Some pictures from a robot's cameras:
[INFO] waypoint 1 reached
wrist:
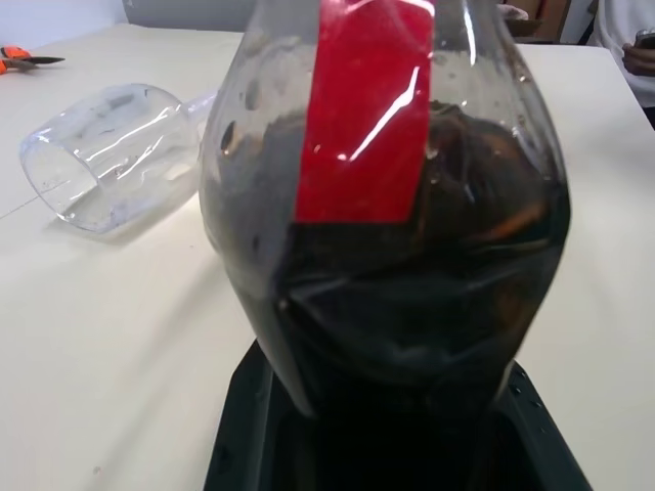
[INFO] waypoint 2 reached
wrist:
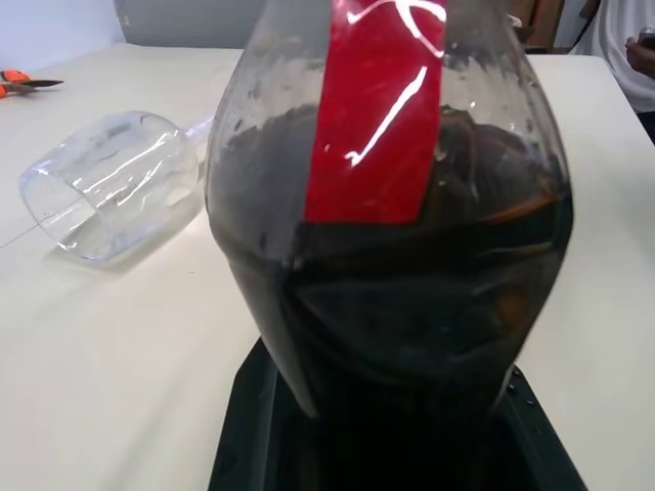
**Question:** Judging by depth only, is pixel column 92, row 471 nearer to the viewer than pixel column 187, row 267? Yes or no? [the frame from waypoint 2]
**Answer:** Yes.

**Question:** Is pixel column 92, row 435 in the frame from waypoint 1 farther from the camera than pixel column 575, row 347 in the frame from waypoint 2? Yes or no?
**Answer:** No.

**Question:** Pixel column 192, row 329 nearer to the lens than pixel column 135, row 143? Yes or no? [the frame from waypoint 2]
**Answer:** Yes.

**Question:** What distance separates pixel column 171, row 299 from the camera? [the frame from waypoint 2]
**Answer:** 20.9 centimetres.

